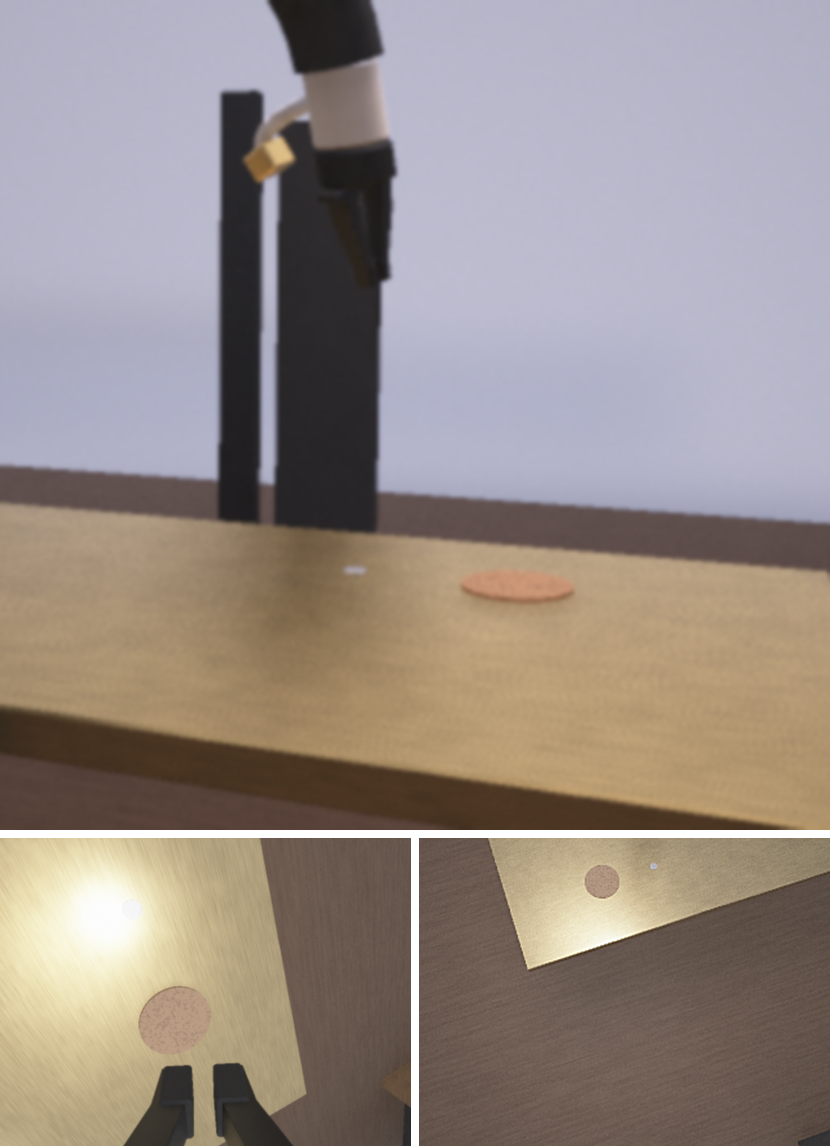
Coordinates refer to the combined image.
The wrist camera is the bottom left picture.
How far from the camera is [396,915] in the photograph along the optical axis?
1.455 metres

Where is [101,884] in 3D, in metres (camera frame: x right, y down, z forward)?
(-0.104, -0.108, 0.316)

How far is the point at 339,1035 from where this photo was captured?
1.613m

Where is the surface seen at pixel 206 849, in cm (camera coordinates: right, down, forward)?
(0.1, -15.5, 34.3)

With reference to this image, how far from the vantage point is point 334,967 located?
1.428 m

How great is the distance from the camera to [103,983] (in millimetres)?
353

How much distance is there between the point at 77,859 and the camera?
301mm

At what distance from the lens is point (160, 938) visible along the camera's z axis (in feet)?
1.179

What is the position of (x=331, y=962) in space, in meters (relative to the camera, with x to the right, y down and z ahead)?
(0.572, -0.133, 1.410)

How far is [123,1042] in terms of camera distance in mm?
389

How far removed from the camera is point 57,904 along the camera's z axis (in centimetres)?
30.8

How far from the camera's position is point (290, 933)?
1.267 meters
